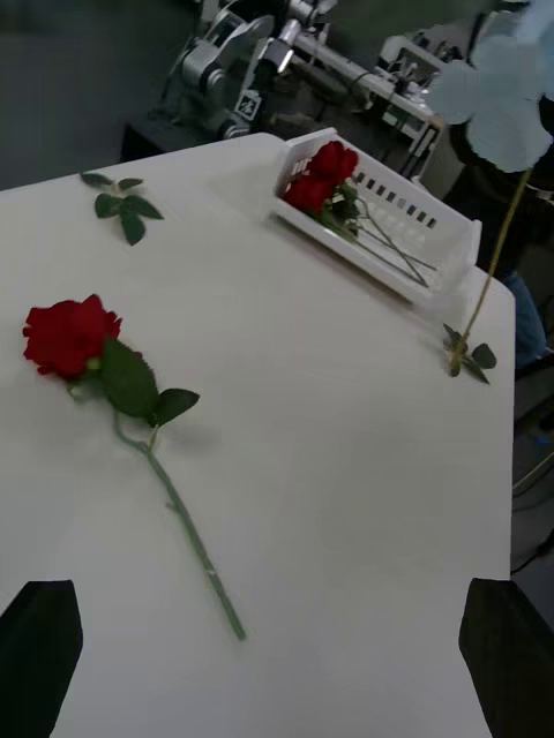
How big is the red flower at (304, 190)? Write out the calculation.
Real size: about 6.3 cm
Edge pixels: (291, 184), (323, 200)
Size in pixels = sqrt((323 - 291)^2 + (200 - 184)^2) = 36 px
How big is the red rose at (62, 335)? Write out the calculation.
Real size: about 7.3 cm
Edge pixels: (36, 362), (99, 299)
Size in pixels = sqrt((99 - 36)^2 + (362 - 299)^2) = 89 px
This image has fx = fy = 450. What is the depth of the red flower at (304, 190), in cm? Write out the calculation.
Distance from the camera = focal length * real size / size in pixels = 450 * 6.3 / 36 = 78.8 cm
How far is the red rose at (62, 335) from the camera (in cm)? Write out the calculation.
Distance from the camera = focal length * real size / size in pixels = 450 * 7.3 / 89 = 36.9 cm
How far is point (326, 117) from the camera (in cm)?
378.5
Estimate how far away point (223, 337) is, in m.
0.532
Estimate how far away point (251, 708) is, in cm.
29.6
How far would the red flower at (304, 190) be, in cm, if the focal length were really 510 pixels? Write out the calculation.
Distance from the camera = focal length * real size / size in pixels = 510 * 6.3 / 36 = 89.2 cm
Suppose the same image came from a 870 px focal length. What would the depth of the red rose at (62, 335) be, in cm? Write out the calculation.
Distance from the camera = focal length * real size / size in pixels = 870 * 7.3 / 89 = 71.4 cm
